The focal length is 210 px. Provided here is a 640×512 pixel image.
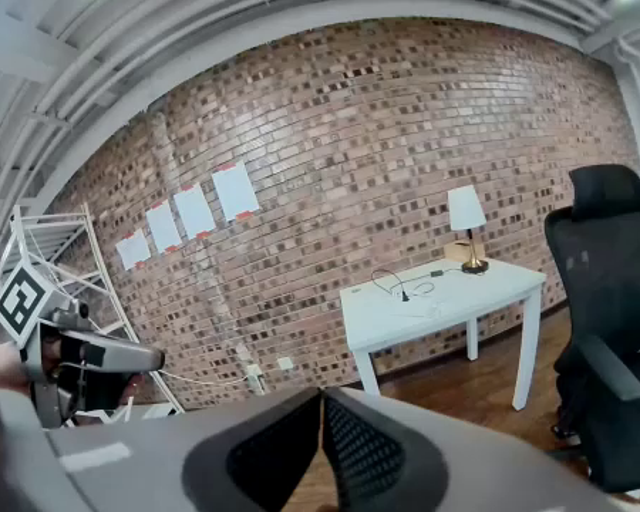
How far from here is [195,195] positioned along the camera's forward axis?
1178 mm

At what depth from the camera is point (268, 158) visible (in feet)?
3.748

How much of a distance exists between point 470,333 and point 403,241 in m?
0.779

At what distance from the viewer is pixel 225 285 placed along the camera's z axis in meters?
1.252

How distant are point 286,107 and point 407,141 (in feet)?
2.291

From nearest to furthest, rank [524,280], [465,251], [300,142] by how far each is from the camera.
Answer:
[524,280], [465,251], [300,142]

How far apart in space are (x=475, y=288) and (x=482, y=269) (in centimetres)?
17.3

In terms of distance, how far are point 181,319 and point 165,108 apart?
142.3 cm

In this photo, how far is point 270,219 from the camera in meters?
1.189

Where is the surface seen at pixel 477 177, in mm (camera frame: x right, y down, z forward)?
(943, -502, 1105)

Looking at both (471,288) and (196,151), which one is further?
(196,151)

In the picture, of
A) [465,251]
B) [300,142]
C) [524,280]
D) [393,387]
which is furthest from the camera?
[393,387]

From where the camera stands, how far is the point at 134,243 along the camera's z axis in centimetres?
123.4

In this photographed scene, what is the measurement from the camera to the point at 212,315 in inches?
50.50

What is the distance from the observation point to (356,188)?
1150 millimetres

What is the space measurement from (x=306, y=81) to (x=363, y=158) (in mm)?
567

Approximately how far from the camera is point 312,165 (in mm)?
1142

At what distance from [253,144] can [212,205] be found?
420 millimetres

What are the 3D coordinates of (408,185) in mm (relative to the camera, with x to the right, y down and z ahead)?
(493, -402, 1136)

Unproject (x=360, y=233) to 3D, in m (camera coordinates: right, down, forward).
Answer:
(0.224, -0.125, 1.182)

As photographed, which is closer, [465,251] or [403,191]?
[465,251]

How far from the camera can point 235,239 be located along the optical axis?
1211 millimetres

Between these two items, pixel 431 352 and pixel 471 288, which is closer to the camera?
pixel 471 288
